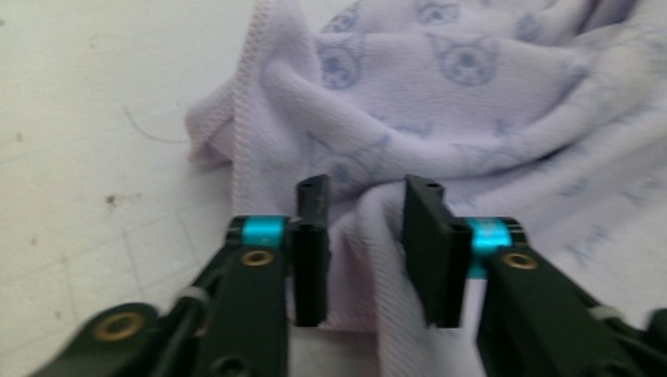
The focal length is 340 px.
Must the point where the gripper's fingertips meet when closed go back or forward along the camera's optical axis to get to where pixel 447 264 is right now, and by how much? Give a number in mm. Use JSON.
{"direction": "back", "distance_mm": 39}

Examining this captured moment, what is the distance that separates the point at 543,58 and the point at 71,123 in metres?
0.22

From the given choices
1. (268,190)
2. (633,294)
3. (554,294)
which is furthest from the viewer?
(633,294)

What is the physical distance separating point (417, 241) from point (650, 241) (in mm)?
126

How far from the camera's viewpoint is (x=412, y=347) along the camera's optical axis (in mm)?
83

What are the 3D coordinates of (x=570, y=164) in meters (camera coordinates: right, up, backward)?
(0.092, 0.009, -0.130)

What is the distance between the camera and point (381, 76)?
14.3 cm

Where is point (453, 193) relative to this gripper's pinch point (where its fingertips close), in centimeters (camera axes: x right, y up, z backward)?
(3.2, 0.4, -0.7)

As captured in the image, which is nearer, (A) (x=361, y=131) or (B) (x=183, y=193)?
(A) (x=361, y=131)

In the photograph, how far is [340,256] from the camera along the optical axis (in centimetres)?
10.1

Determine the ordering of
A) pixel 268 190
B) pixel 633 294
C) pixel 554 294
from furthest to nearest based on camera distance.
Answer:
pixel 633 294, pixel 268 190, pixel 554 294

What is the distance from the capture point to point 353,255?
0.334 feet

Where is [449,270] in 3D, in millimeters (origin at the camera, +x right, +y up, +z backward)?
(25, -18, -74)

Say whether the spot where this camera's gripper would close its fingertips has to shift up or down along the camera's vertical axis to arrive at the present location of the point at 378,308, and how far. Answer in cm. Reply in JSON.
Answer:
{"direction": "down", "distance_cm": 2.5}

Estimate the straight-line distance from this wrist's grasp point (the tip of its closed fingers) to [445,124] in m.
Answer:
0.05

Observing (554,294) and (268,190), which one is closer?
(554,294)

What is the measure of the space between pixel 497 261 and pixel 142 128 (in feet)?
0.51

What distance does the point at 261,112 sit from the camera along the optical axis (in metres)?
0.11

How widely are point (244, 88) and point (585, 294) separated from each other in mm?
100

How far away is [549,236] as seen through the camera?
0.417ft

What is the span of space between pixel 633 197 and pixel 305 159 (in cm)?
15.0

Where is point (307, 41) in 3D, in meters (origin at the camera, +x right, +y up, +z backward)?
(-0.009, 0.055, -0.127)

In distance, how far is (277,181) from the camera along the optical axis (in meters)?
0.10

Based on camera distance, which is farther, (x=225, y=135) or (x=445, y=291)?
(x=225, y=135)

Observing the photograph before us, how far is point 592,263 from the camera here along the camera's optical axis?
0.14 m

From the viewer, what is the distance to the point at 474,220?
0.08 metres

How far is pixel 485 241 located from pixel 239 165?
0.07 meters
